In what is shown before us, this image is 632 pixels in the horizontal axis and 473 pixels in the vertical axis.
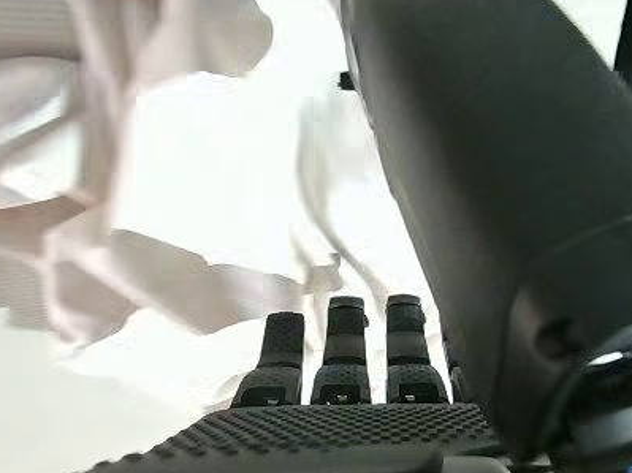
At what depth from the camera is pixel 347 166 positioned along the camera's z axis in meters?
0.165

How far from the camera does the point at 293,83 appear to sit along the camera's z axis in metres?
0.149

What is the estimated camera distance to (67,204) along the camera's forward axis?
0.210 m

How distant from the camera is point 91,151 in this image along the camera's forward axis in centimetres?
19.4

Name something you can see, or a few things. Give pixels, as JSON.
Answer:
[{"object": "pale cloth", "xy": [87, 215]}]

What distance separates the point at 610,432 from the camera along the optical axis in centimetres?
4.5
